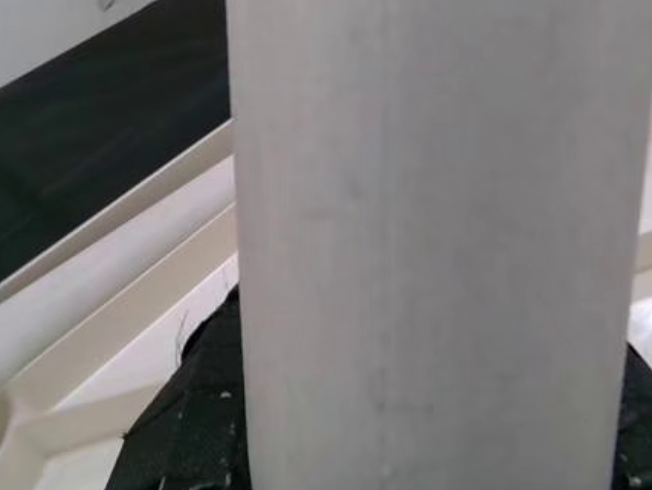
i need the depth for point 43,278 29.6 cm.
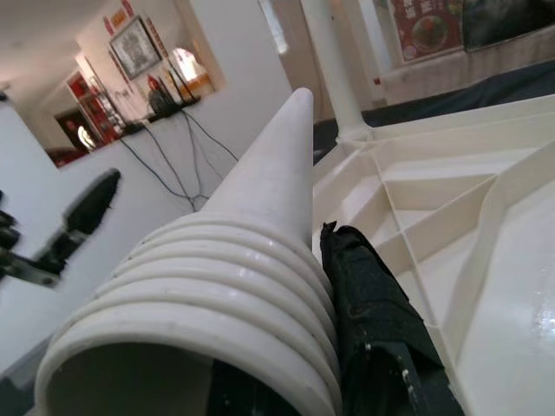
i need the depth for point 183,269 6.3 cm.
